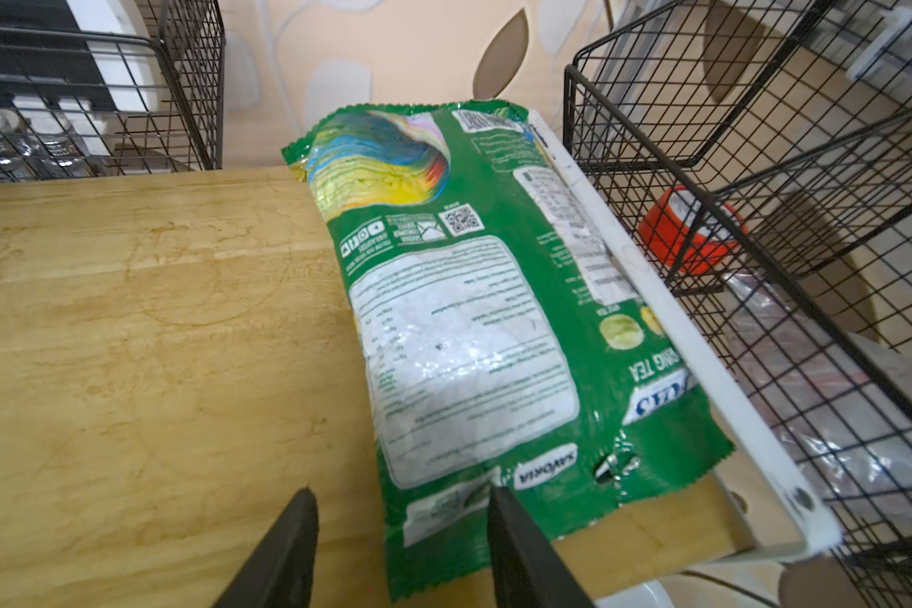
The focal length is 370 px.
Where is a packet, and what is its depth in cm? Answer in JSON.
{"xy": [534, 388], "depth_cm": 10.1}
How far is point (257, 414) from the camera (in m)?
0.13
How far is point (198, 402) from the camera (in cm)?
12.6
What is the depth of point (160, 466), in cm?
11.4
